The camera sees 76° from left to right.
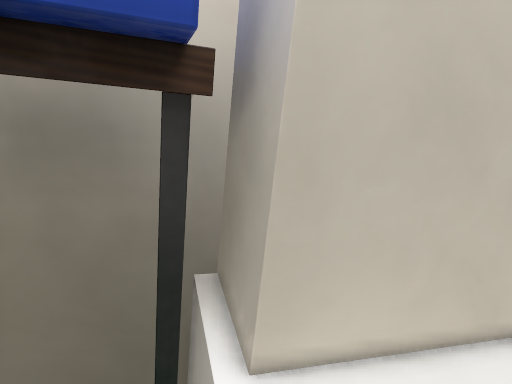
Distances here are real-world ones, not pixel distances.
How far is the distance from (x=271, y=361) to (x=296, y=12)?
444 millimetres

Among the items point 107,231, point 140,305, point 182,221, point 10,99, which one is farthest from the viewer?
point 140,305

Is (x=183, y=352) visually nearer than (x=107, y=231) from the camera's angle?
No

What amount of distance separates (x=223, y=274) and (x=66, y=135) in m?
0.543

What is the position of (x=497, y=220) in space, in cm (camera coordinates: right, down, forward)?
(37.1, 4.4, 50.7)

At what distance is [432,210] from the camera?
0.466m

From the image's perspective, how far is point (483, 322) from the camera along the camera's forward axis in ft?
1.881

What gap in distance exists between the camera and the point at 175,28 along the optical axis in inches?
14.40

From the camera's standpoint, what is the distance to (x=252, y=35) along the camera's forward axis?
0.486 m

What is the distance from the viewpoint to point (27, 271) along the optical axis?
0.903m

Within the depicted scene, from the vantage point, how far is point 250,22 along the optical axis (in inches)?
19.62

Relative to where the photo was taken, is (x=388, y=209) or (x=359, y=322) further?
(x=359, y=322)

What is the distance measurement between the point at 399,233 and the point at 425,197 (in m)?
0.061

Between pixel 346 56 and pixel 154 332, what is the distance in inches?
40.15

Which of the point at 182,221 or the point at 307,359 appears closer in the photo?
the point at 307,359

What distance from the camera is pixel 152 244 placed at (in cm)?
97.7

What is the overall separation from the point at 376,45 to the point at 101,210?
2.643 feet

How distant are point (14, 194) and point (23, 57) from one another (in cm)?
54.0

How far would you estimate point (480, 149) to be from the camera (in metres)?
0.456

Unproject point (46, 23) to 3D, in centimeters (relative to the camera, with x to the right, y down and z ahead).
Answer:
(-27.3, -21.9, 43.0)

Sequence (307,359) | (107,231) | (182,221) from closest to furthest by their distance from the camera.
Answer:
(307,359)
(182,221)
(107,231)

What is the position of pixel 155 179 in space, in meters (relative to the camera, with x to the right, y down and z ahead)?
(-0.281, -0.035, 0.923)

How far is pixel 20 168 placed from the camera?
32.46 inches
